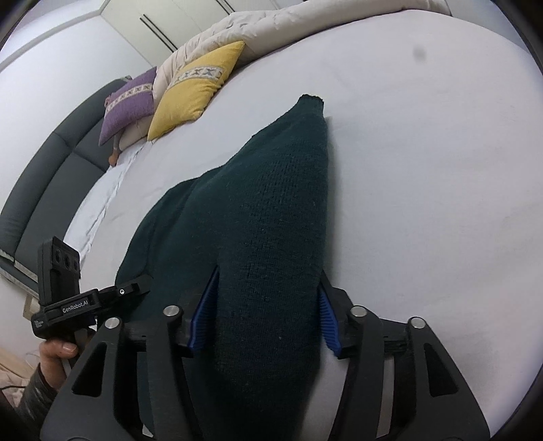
Operator: Seen from the camera, which is farther off, the point at column 110, row 206 or the point at column 406, row 149?
Robot: the point at column 110, row 206
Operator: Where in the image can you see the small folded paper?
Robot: not in this picture
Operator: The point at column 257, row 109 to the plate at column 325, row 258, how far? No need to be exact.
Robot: not in view
Operator: Do you see a yellow square cushion anywhere?
Robot: yes
Operator: Roughly how far is the point at column 323, row 318 from the purple cushion at column 130, row 101 in the actual scene? No need to be exact.
Robot: about 121 cm
Operator: how far apart the point at column 395, row 197 and the point at column 238, row 386
No need to be exact.
Robot: about 14 cm
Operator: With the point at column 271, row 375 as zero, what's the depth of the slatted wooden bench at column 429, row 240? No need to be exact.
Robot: can't see any slatted wooden bench
